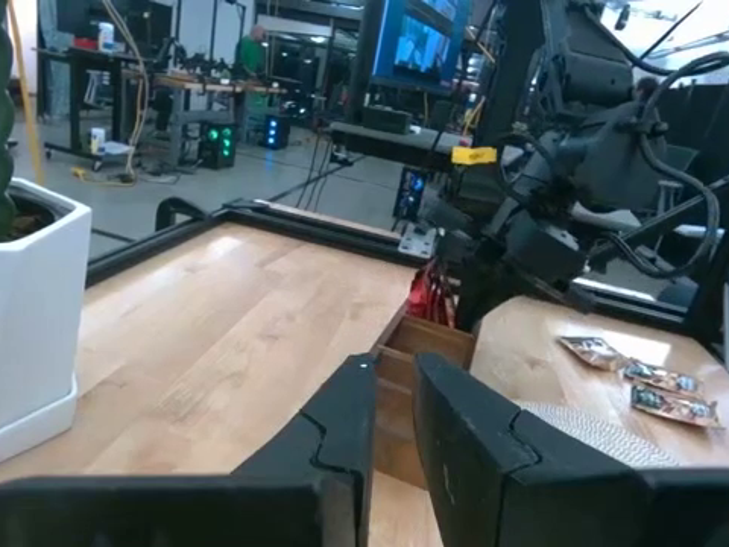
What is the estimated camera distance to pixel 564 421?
0.433 meters

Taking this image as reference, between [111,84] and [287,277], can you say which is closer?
[287,277]

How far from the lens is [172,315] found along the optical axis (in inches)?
18.70

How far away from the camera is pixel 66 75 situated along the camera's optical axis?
12.304 ft

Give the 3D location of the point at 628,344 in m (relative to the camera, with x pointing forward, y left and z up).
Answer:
(0.640, -0.336, -0.090)

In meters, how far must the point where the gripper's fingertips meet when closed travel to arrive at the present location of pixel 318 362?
0.349

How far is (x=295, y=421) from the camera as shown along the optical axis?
7.3cm

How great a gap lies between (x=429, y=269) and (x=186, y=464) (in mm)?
271

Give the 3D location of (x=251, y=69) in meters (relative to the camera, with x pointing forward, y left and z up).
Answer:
(4.176, 0.974, 1.750)

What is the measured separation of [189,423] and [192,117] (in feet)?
13.059

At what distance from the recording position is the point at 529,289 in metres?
0.457

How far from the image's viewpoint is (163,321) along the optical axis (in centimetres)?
45.9

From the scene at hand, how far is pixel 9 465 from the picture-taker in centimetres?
27.5

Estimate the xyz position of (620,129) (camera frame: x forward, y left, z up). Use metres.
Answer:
(0.362, -0.184, 0.104)

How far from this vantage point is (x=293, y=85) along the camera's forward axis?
424.9cm

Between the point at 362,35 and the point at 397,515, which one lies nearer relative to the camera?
the point at 397,515

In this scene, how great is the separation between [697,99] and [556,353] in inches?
183.67

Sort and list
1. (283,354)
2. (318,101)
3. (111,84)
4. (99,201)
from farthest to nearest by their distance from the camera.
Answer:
(318,101), (111,84), (99,201), (283,354)

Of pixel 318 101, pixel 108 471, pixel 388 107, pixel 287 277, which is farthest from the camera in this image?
pixel 318 101

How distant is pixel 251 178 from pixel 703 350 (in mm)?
3555

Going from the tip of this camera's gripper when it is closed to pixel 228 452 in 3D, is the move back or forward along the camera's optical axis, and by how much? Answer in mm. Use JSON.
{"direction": "forward", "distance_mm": 214}

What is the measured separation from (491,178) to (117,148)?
12.866 feet

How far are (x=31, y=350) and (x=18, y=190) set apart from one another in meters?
0.110

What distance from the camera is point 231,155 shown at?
413.5 centimetres

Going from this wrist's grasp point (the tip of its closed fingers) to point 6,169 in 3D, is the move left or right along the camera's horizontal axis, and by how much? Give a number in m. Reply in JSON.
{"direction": "left", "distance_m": 0.206}

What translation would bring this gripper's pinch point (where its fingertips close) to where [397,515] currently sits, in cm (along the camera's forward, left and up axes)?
(19.5, -1.5, -13.1)

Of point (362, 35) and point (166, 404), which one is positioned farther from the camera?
point (362, 35)
